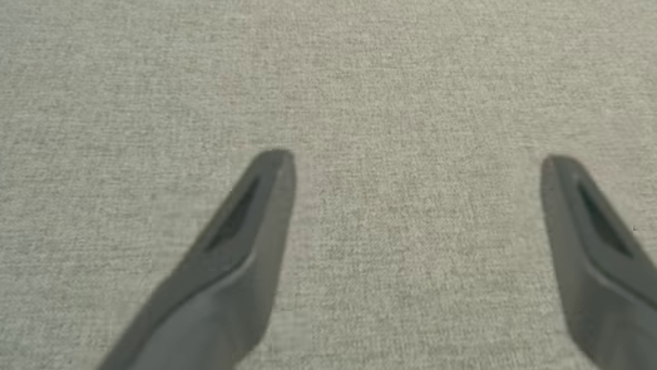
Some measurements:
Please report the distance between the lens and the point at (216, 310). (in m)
0.078 m.

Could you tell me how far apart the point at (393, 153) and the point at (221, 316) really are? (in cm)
13.3 cm.

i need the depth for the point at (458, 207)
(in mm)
191 mm.

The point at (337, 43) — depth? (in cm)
24.3 cm.

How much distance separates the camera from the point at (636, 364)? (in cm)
6.7 cm.

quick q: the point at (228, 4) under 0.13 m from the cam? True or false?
False.

